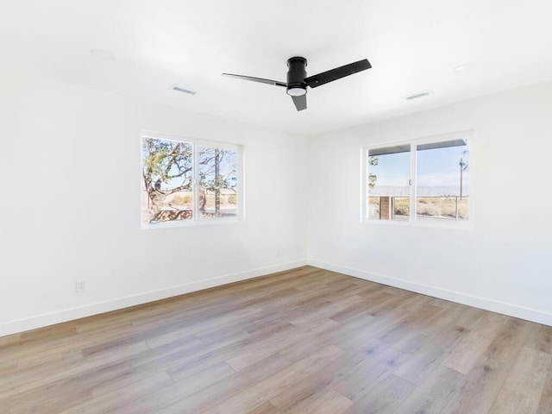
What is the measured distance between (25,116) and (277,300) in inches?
130

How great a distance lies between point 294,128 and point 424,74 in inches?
92.1

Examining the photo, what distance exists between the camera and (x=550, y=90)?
9.16 feet

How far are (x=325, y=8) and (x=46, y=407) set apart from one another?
3.03 meters

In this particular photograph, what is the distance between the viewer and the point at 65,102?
288 centimetres

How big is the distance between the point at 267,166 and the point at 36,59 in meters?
3.05

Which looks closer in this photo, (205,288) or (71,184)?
(71,184)

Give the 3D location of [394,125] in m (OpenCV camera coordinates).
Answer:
(1.73, -1.19, 4.03)

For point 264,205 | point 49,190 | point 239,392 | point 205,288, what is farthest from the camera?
point 264,205

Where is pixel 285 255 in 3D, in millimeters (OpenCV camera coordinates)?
(163, 879, 5000)

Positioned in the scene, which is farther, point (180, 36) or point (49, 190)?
point (49, 190)

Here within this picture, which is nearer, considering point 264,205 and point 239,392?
point 239,392

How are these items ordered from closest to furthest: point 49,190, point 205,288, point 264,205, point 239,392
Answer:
point 239,392
point 49,190
point 205,288
point 264,205

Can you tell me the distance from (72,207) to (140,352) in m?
1.70

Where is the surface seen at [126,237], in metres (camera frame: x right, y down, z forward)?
(-1.77, 0.36, 3.28)

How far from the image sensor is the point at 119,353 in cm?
232

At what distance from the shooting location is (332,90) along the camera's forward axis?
2996 millimetres

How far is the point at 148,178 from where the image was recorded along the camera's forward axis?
3.55 m

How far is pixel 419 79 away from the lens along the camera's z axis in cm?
275

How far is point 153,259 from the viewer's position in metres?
3.49

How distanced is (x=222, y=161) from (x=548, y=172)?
3864mm

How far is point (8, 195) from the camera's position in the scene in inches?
103

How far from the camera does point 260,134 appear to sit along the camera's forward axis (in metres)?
4.55
